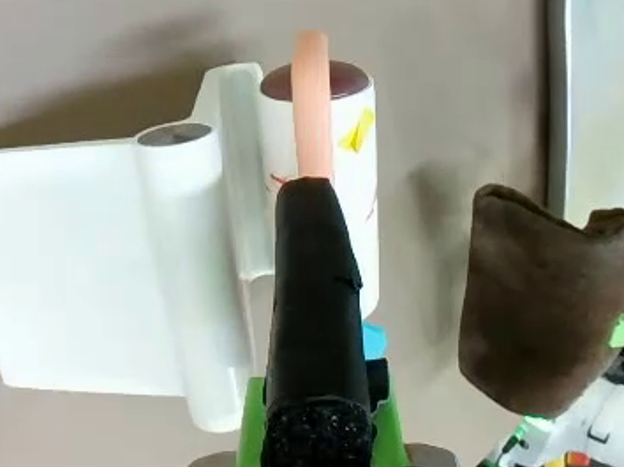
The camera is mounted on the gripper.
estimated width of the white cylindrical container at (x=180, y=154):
2.5 centimeters.
